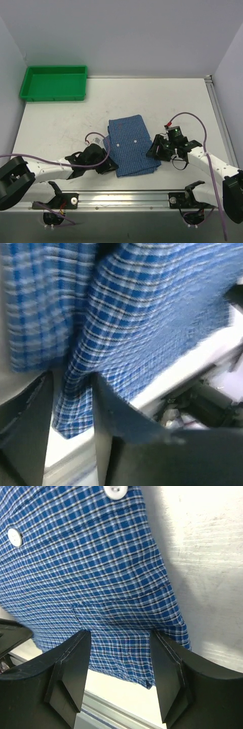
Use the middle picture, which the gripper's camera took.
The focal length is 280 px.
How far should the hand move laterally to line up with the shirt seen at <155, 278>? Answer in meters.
right by 0.035 meters
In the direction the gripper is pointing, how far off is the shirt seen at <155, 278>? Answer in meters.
~0.015 meters
